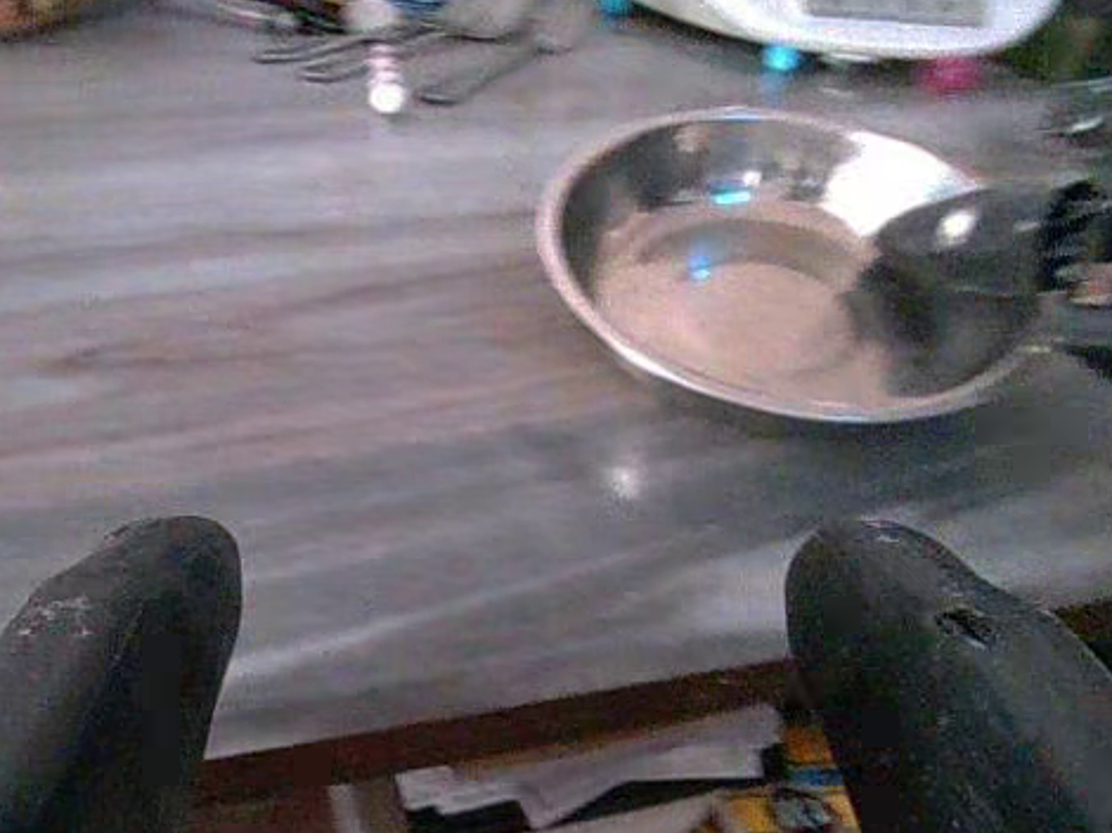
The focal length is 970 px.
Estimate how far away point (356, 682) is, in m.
0.190
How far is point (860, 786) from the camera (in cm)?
8.5
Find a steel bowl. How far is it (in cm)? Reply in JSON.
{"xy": [706, 237], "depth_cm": 33.6}
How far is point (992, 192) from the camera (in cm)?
26.6
